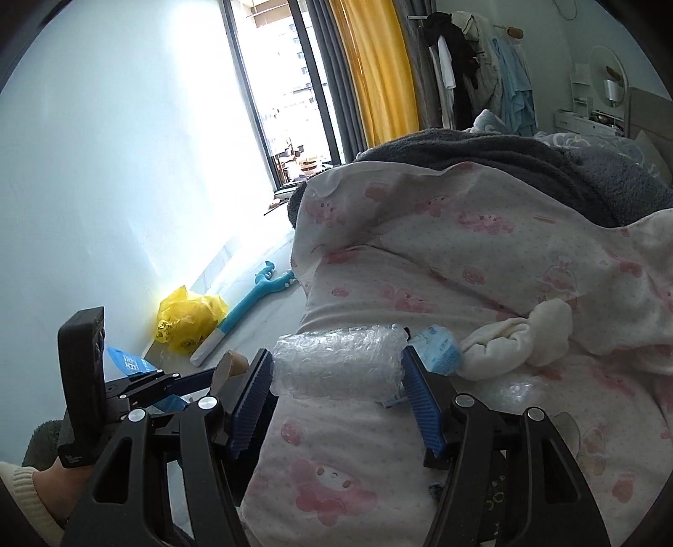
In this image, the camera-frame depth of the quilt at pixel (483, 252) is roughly 25.7 cm.
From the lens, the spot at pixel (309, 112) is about 207.6 cm away.
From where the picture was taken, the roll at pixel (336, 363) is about 11.0 cm away.
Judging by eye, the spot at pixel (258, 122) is 191.0 cm from the camera.
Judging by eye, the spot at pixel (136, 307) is 84.1 cm from the camera.
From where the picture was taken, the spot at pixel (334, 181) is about 35.1 cm away.
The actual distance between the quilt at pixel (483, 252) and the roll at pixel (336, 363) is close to 23.4 cm.
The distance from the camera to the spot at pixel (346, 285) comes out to 35.2 cm.
